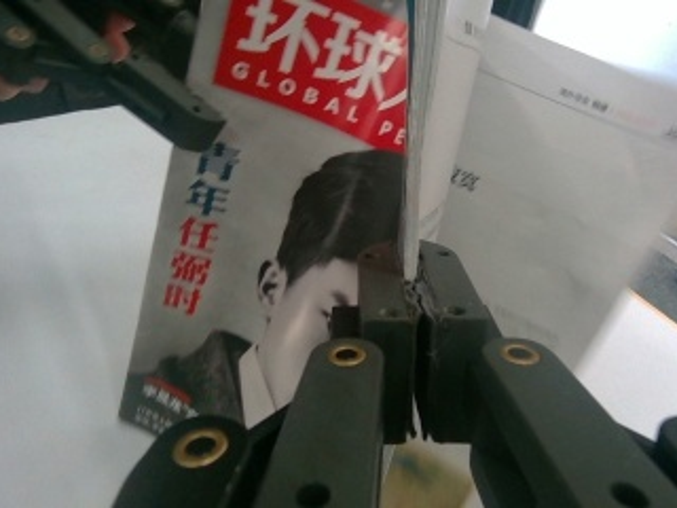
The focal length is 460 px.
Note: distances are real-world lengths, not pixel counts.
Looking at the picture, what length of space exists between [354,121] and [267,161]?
40mm

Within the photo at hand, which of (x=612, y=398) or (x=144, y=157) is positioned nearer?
(x=612, y=398)

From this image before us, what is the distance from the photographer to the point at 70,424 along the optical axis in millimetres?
284

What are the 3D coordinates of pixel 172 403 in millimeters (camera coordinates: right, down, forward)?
(-84, 76, 238)

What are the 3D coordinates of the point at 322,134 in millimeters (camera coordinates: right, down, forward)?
(-6, -47, 180)

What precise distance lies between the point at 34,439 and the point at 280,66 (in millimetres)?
258

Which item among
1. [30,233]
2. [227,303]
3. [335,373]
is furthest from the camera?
[30,233]

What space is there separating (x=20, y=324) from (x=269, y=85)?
270 mm

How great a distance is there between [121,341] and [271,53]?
241 mm

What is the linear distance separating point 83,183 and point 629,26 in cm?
183.5

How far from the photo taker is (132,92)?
0.571 ft

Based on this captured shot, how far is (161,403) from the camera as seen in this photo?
241mm

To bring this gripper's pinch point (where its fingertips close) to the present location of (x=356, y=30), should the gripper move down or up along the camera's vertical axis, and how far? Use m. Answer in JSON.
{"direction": "up", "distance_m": 0.090}

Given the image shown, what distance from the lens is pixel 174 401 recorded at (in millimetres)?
237

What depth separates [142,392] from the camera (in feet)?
0.796

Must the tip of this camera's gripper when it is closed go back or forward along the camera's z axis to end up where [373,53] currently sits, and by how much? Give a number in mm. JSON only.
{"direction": "forward", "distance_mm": 56}

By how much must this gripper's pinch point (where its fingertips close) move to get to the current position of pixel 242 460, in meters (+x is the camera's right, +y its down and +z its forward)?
(-0.026, 0.015, -0.058)

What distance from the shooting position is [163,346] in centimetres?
23.0

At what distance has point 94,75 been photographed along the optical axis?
0.564 feet

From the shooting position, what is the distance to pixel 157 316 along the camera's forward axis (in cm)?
22.5

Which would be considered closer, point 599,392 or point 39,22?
point 39,22

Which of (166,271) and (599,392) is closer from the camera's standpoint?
(166,271)

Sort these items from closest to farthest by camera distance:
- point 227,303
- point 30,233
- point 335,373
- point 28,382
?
point 335,373 → point 227,303 → point 28,382 → point 30,233

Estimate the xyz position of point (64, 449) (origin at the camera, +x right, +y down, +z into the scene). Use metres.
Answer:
(-0.159, 0.114, 0.273)

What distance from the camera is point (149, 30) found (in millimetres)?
200

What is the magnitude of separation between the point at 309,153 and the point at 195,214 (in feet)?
0.194

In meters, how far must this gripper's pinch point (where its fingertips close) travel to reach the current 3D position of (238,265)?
0.111
